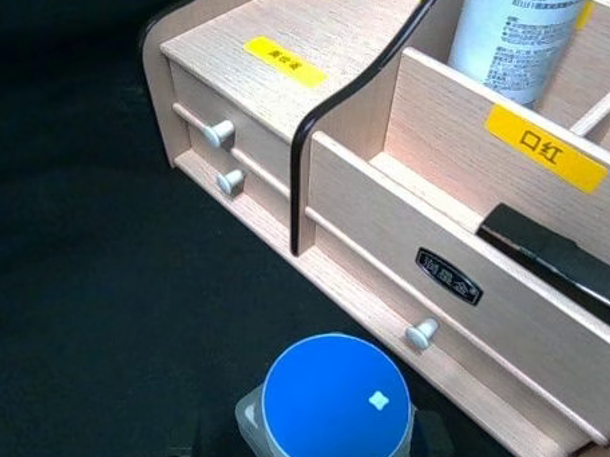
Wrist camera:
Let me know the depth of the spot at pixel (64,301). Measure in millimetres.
272
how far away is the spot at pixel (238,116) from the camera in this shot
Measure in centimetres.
26.1
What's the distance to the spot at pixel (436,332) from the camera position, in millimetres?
242
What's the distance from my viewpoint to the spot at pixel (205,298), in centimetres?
27.5
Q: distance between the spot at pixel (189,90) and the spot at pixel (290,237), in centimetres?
9.6
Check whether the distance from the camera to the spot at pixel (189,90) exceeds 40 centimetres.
no
